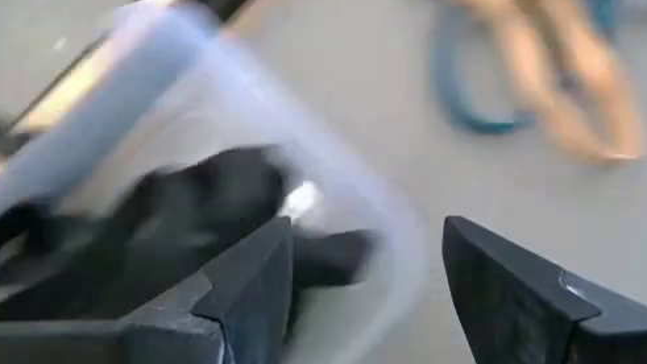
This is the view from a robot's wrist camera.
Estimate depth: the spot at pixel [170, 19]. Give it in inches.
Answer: 5.9 inches
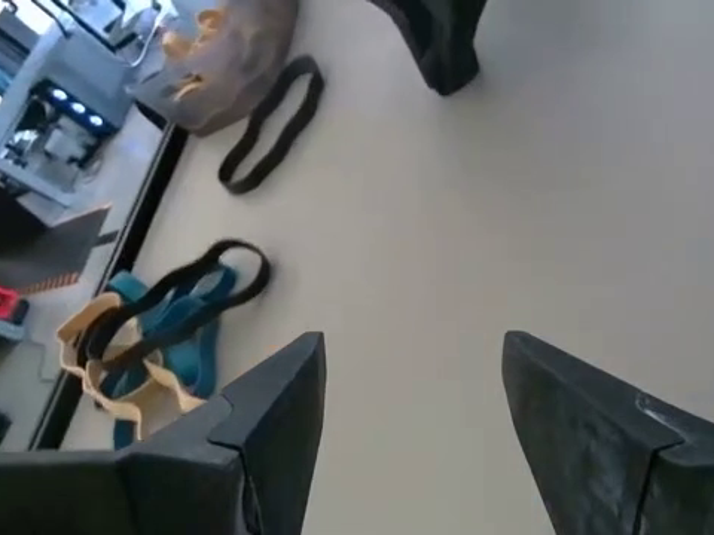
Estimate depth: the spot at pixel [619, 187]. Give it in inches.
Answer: 9.4 inches
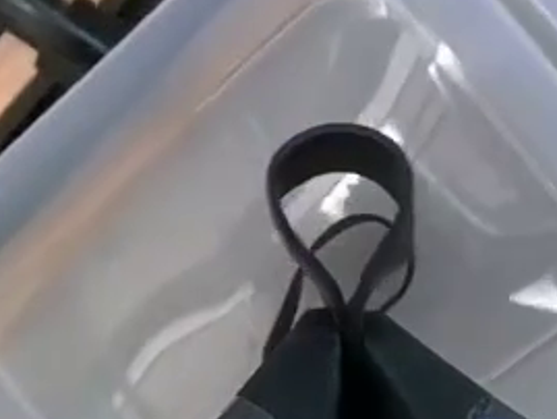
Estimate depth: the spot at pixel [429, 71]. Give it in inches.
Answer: 7.7 inches
